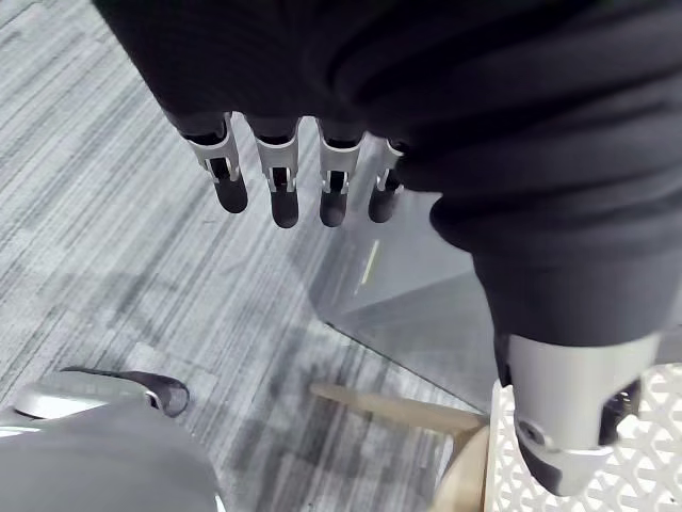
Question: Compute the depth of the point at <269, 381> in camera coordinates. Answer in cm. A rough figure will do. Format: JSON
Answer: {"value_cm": 57}

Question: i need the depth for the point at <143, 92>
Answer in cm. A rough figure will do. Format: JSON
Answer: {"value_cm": 60}

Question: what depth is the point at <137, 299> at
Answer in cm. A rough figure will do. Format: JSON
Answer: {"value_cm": 52}

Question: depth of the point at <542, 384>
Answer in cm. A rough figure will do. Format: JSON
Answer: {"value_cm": 8}

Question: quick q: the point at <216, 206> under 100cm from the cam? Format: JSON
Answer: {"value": true}

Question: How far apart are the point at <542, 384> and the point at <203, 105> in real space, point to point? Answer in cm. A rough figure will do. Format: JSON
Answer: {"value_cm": 11}

